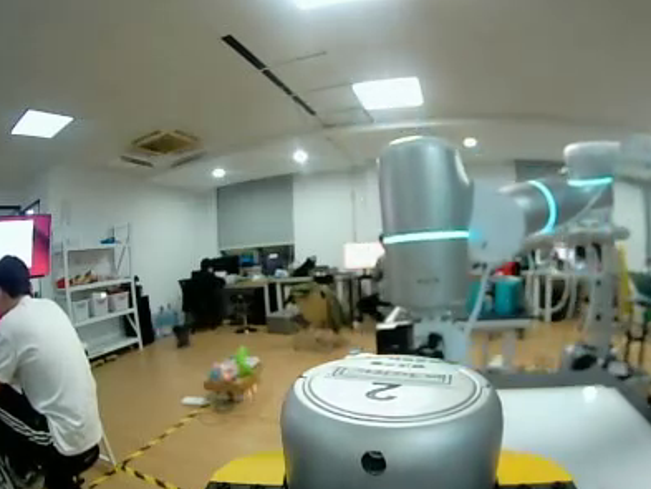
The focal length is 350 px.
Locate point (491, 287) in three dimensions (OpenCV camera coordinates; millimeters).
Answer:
(782, 193, 1525)

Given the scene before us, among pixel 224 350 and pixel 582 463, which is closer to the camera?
pixel 582 463

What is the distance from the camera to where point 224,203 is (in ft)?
19.70

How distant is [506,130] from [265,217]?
12.559 ft

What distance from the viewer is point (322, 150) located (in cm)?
476.8

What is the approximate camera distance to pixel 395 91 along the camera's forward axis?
3151mm

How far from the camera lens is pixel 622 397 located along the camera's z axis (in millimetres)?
476

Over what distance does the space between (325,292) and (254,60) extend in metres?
2.47

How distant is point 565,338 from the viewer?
3199 millimetres

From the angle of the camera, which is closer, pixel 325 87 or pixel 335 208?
pixel 325 87

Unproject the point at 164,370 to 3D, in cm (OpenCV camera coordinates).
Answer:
(-179.0, 124.8, 333.6)

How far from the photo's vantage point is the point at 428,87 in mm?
3020

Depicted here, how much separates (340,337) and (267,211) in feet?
8.13

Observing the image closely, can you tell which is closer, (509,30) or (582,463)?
(582,463)

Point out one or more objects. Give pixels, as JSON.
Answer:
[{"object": "probe", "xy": [390, 438]}]

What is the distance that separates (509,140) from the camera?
4001 mm

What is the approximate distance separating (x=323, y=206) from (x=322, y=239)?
515 millimetres

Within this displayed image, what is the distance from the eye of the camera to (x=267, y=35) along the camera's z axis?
7.126 ft
